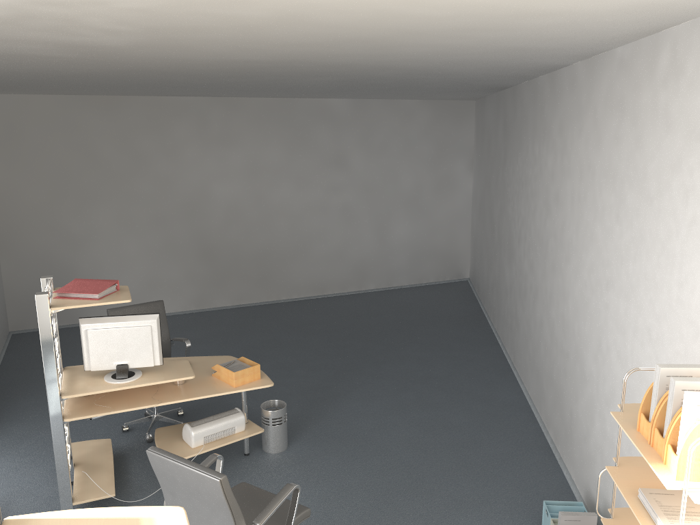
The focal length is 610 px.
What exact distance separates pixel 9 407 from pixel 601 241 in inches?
211

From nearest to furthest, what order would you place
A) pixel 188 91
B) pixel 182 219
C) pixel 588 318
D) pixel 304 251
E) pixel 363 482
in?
pixel 588 318 → pixel 363 482 → pixel 188 91 → pixel 182 219 → pixel 304 251

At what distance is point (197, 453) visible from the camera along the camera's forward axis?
14.2ft

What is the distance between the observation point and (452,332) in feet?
25.4

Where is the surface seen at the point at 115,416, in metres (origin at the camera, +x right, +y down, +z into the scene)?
(-2.13, 1.40, 5.51)

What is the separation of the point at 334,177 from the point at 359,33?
617cm

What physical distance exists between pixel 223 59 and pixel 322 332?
14.4ft

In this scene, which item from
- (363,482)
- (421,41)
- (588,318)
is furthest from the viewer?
(363,482)

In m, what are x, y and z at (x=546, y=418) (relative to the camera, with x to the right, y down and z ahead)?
(1.68, 1.33, 5.18)

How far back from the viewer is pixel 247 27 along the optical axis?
2799 millimetres

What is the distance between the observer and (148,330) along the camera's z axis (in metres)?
4.12

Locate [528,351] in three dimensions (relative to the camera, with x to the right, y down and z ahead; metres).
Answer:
(1.73, 0.86, 5.87)

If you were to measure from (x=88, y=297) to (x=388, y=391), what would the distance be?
10.2ft

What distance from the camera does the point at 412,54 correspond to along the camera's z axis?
3824 mm

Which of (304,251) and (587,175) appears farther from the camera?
(304,251)

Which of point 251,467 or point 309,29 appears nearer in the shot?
point 309,29

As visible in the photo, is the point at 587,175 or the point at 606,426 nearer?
the point at 606,426

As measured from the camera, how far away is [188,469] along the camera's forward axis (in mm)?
2739

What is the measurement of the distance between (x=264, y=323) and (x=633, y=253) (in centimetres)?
560

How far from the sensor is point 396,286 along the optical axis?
992 cm

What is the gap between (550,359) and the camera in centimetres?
506

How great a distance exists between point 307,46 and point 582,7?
1561 millimetres

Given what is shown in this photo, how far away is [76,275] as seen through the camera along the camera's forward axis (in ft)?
26.3
